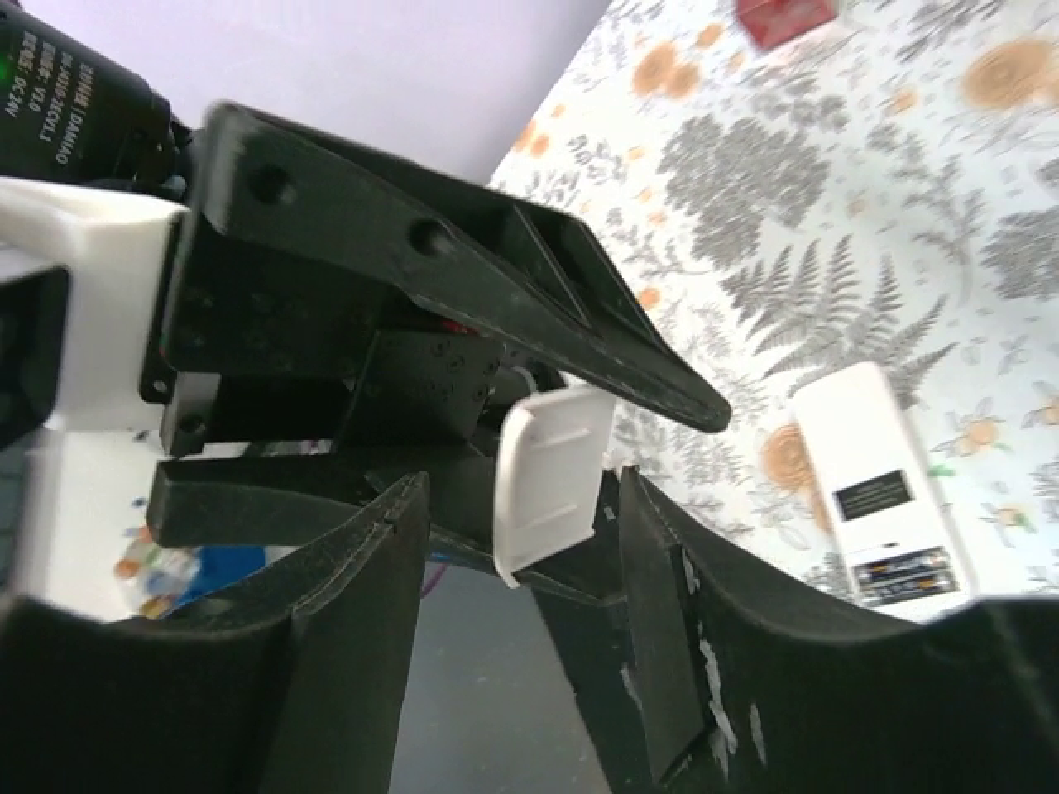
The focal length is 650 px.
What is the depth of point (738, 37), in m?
0.494
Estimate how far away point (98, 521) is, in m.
2.313
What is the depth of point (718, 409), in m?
0.150
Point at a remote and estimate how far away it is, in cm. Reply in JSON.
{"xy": [902, 554], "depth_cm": 32.5}
